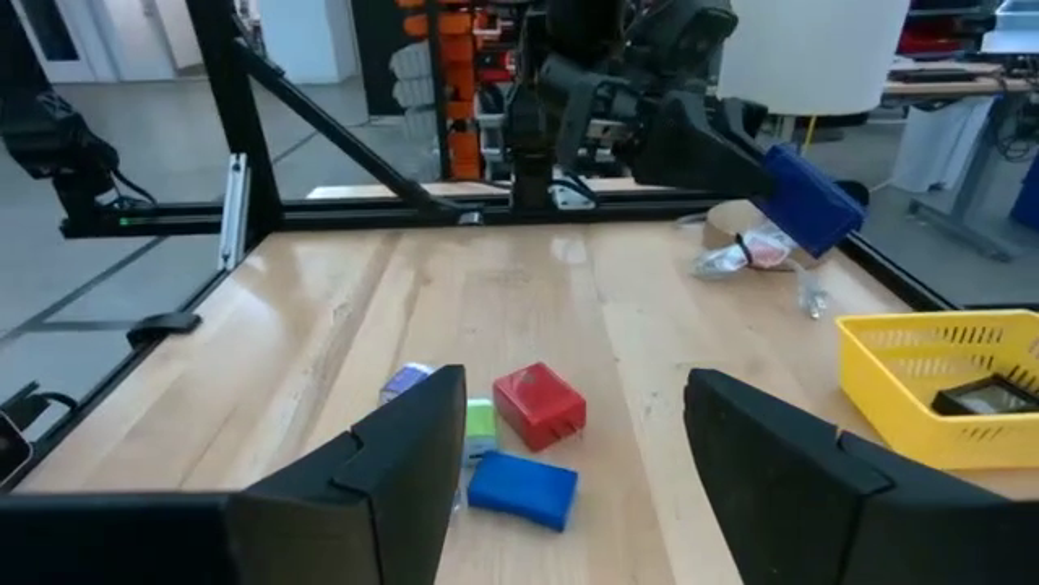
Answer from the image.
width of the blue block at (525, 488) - 35 millimetres
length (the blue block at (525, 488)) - 62 millimetres
